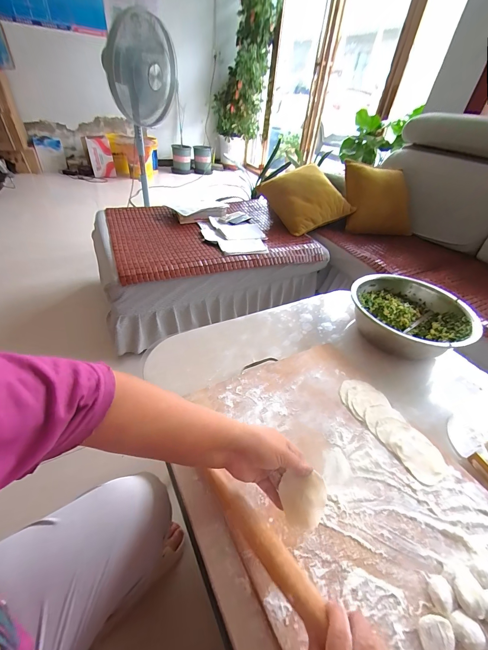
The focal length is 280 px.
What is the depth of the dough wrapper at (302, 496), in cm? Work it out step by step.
Endpoints: (312, 471), (311, 529)
Real size ≈ 7.1 cm
Size in the image = sqrt((312 - 311)^2 + (529 - 471)^2) = 58 px
Distance = focal length * real size / size in the image = 280 * 7.1 / 58 = 34.3 cm
